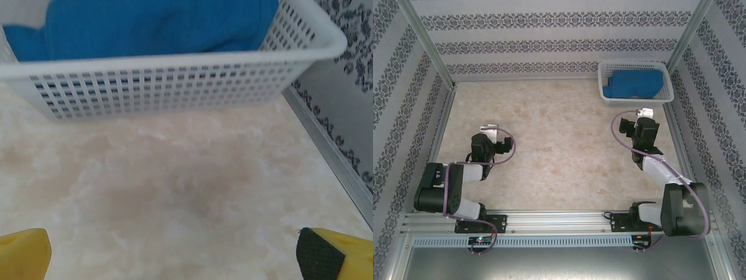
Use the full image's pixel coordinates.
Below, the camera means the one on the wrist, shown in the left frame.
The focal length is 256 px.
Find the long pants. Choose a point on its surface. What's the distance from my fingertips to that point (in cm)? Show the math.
Where the fingertips would meet: at (176, 241), depth ≈ 9.3 cm
Long pants: at (155, 19), depth ≈ 25.2 cm
Forward = object depth − fingertip depth = 25.2 − 9.3 = 15.9 cm
Right of the fingertips ≈ -1.9 cm
Down from the fingertips ≈ -15.9 cm
Straight-line distance = √(forward² + right² + down²) = √(15.9² + (-1.9)² + (-15.9)²) = 22.6 cm
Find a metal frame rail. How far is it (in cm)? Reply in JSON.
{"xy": [333, 162], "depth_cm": 31.0}
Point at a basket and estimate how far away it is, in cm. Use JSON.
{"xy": [162, 84], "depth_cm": 24.8}
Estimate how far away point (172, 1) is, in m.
0.253
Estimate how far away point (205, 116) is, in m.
0.318
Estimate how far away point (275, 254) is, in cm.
22.4
